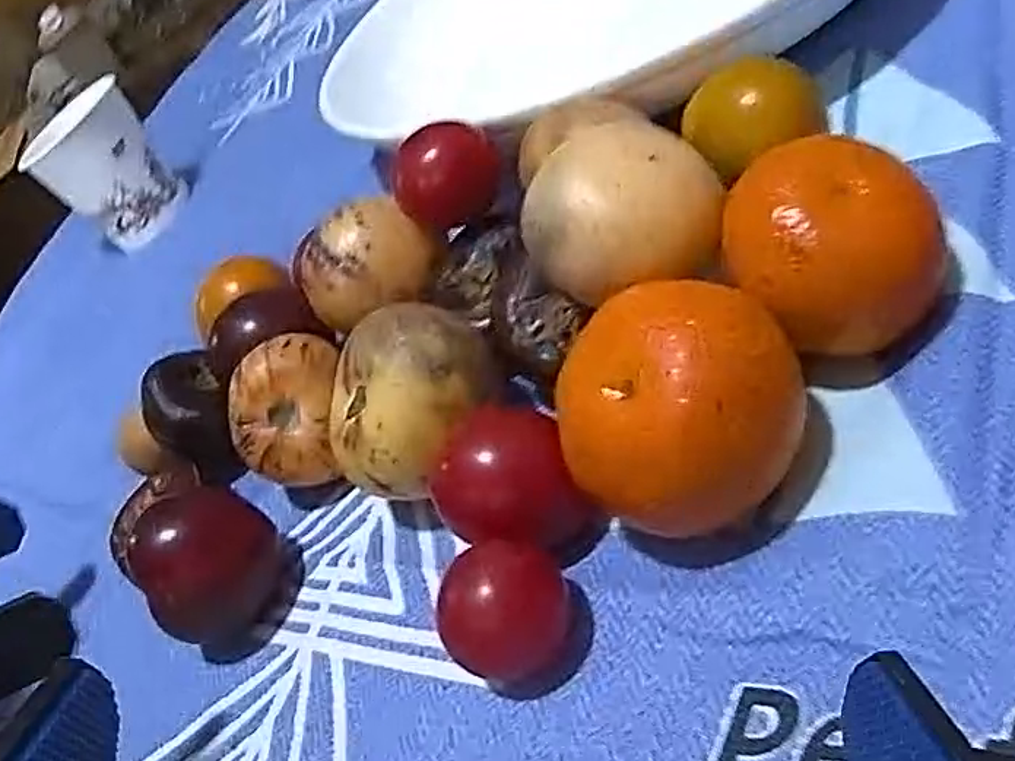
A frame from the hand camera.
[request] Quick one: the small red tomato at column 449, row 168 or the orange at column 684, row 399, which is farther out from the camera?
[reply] small red tomato
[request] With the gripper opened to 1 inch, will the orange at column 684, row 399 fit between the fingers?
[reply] No.
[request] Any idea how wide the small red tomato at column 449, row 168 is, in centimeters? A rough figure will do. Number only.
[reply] 3
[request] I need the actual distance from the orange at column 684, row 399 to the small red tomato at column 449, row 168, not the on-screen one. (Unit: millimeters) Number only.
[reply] 112
